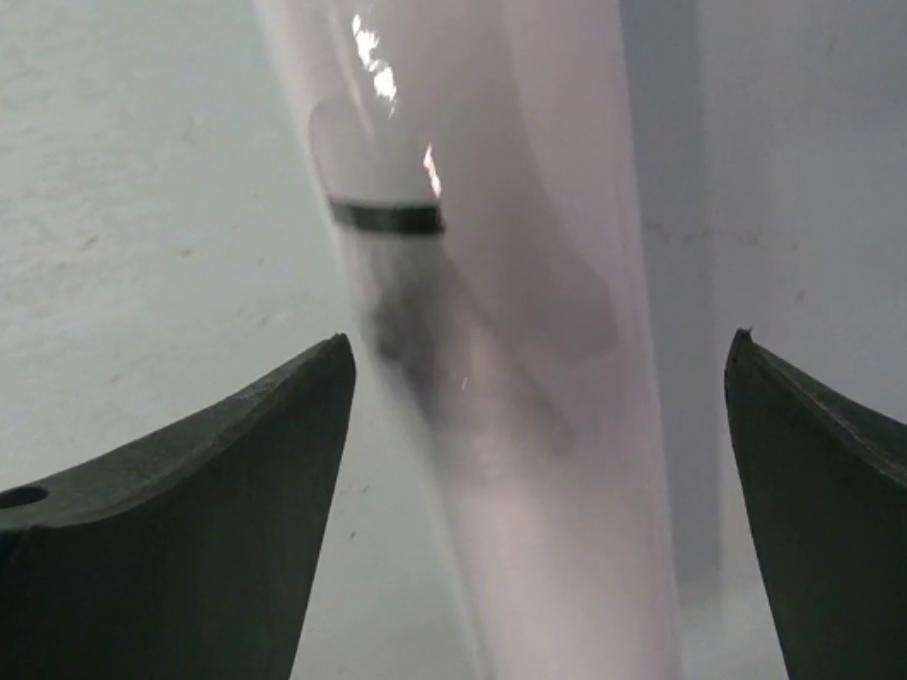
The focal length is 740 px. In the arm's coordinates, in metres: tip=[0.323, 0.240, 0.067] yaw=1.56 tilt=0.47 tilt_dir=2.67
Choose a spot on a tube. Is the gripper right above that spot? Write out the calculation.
Tube: at (497, 202)
Where the gripper would land: (494, 250)
Gap right in the picture ~ 0.001 m
Gap up in the picture ~ 0.013 m
Picture right, in the arm's axes = (cos(yaw), sin(yaw)) = (cos(1.56), sin(1.56)) = (0.011, 1.000)
Picture up, in the arm's axes = (-sin(yaw), cos(yaw)) = (-1.000, 0.011)
Move = gap right * picture right + gap up * picture up = 0.001 * (0.011, 1.000) + 0.013 * (-1.000, 0.011) = (-0.013, 0.001) m
Target = tip + move = (0.323, 0.240) + (-0.013, 0.001) = (0.310, 0.241) m
Length of the move = sqrt((-0.013)**2 + 0.001**2) = 0.013 m
Lined up (within 0.02 m)? 0.013 < 0.02, so yes
